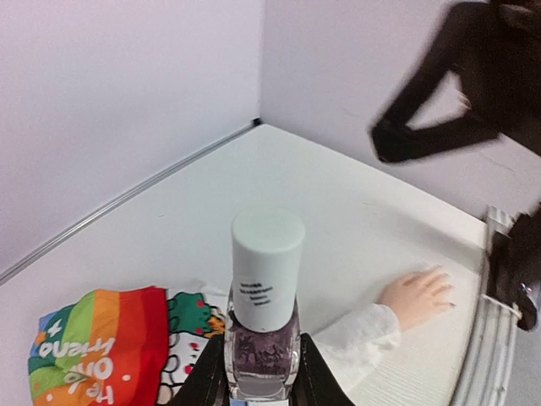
Say the depth of pixel [55, 317]. Roughly is fine.

301 mm

the depth at pixel [400, 290]? Roughly is fine.

402 mm

So how far away from us is pixel [460, 15] in this picture? Roughly is fine.

79 mm

I need to know: is pixel [193, 313] over 210 mm from the camera? Return a boolean.

true

How far away does pixel [53, 13] sit from the point where this was shot? Roughly is fine.

322 mm

